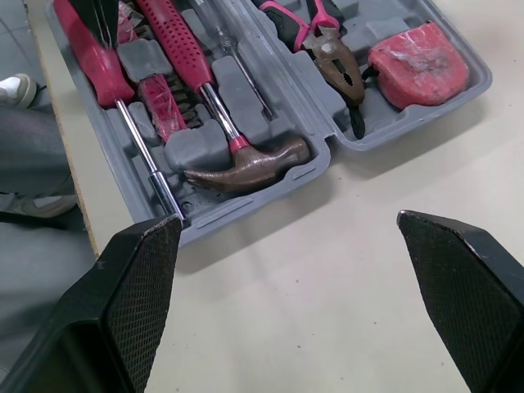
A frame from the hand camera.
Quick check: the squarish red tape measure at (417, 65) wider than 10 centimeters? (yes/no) no
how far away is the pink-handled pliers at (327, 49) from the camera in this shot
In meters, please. about 0.213 meters
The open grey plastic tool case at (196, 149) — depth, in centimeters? about 18.7 centimeters
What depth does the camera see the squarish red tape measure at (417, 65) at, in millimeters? about 201 millimeters
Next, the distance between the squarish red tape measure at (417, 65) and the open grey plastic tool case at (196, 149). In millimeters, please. about 148 millimeters
